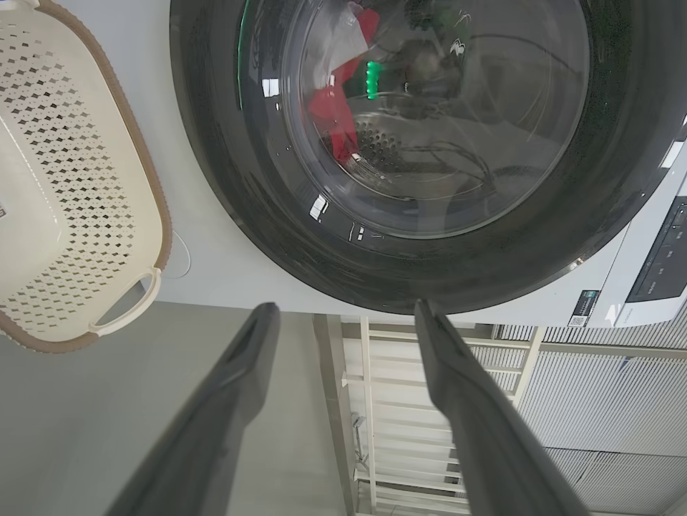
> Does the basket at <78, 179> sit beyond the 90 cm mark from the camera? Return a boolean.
false
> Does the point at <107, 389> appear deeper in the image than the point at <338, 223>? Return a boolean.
true
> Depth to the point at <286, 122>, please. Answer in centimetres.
41 cm
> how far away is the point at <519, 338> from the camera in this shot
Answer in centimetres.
144 cm
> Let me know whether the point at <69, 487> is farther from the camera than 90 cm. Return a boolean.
false
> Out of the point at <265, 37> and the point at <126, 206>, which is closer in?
the point at <265, 37>
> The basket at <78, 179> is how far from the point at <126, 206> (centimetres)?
6 cm
